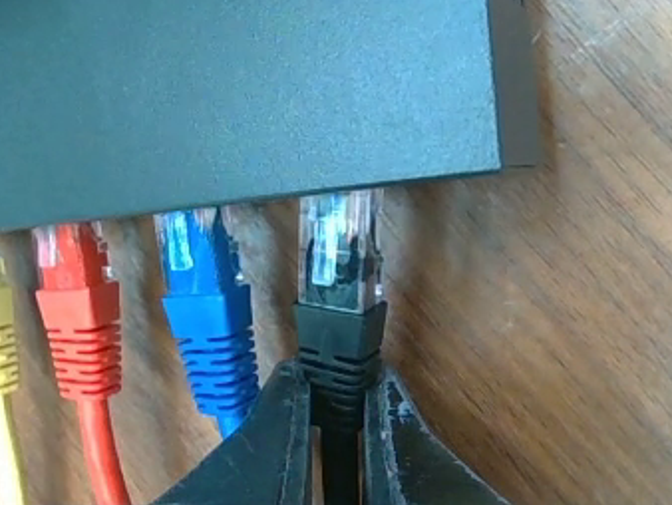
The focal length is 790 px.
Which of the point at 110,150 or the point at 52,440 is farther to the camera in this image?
the point at 52,440

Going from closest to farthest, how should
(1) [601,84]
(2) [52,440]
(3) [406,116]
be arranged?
(3) [406,116], (1) [601,84], (2) [52,440]

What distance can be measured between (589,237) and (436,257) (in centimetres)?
2.8

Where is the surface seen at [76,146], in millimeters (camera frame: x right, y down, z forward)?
(-38, -16, 116)

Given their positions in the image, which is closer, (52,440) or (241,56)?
(241,56)

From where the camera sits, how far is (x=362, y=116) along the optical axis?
104mm

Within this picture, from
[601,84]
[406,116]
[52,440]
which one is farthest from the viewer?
[52,440]

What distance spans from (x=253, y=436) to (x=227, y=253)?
0.126 feet

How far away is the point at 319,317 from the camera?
122 mm

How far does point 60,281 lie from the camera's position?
0.477ft

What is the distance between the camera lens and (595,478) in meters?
0.140

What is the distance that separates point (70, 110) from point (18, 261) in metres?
0.072

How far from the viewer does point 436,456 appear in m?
0.097

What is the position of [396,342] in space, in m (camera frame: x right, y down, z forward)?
(0.012, 0.017, 0.150)

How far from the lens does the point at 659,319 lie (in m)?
0.133

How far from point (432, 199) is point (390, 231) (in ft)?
0.033

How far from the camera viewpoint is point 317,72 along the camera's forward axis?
4.11 inches

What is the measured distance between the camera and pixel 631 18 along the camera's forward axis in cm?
13.1

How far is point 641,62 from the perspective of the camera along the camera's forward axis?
0.429 ft

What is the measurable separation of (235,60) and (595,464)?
9.4cm

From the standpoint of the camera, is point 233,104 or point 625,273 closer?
point 233,104

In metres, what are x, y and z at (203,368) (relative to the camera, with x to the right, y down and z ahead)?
(-0.022, 0.020, 0.132)
